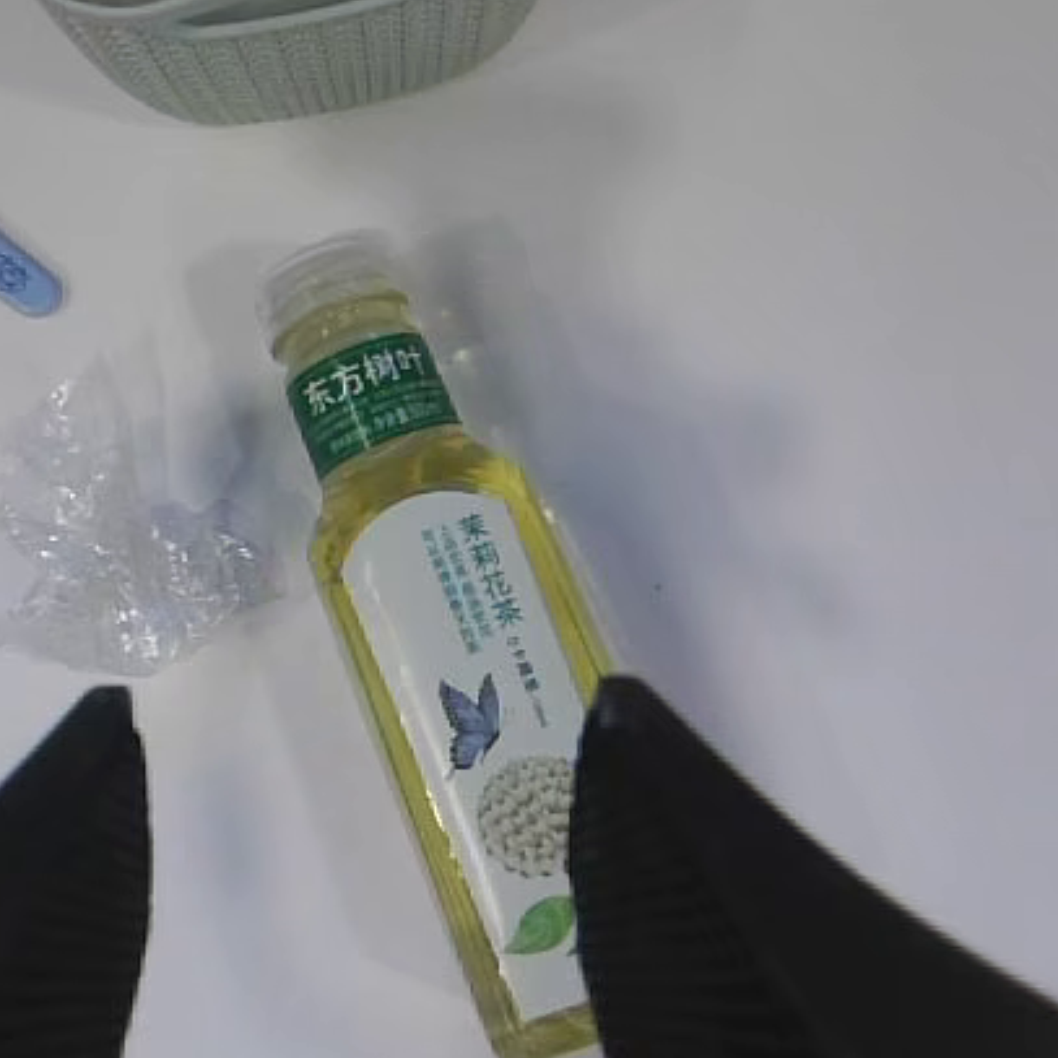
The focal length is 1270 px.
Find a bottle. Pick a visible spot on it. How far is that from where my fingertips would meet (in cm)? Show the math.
Where the fingertips would meet: at (351, 719), depth ≈ 12.1 cm
Bottle: at (458, 614), depth ≈ 29.9 cm
Ahead = object depth - fingertip depth = 29.9 - 12.1 = 17.8 cm
Right of the fingertips ≈ 2.3 cm
Down from the fingertips ≈ 1.3 cm
Total distance = √(ahead² + right² + down²) = √(17.8² + 2.3² + 1.3²) = 18.0 cm
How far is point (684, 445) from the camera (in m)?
0.365
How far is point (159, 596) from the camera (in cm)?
36.5
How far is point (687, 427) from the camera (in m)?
0.366
